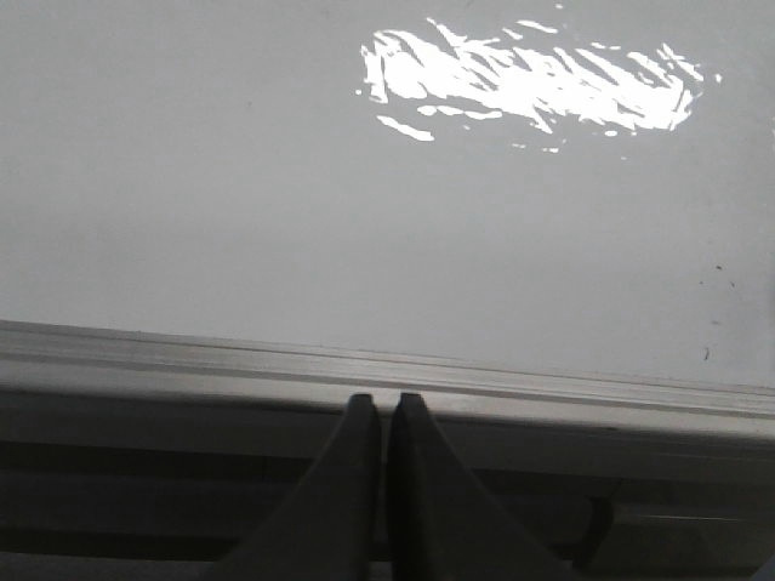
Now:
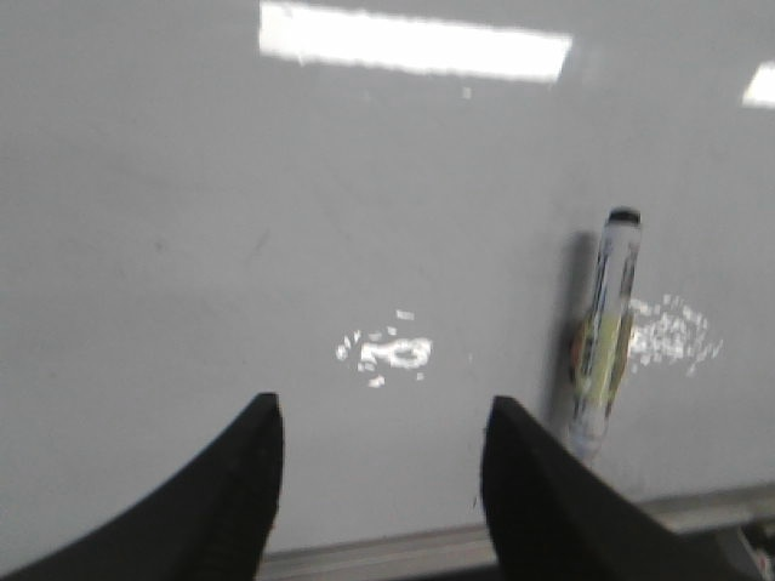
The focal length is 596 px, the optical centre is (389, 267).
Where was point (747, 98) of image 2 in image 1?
out of view
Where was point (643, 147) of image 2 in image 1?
out of view
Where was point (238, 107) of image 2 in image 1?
out of view
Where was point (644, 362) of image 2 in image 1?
out of view
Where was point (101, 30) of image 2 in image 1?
out of view
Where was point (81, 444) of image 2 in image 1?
[271, 170]
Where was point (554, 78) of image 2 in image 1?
out of view
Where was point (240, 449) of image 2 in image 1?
on the gripper
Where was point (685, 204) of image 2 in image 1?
out of view
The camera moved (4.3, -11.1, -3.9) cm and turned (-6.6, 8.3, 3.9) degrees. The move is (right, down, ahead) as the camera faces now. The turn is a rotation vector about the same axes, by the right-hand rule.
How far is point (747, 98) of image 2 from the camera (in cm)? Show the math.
Match in image 1: out of view, so can't triangulate
Depth by eye ≈ 30.9 cm
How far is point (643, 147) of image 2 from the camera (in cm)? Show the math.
Match in image 1: out of view, so can't triangulate
Depth by eye ≈ 28.9 cm
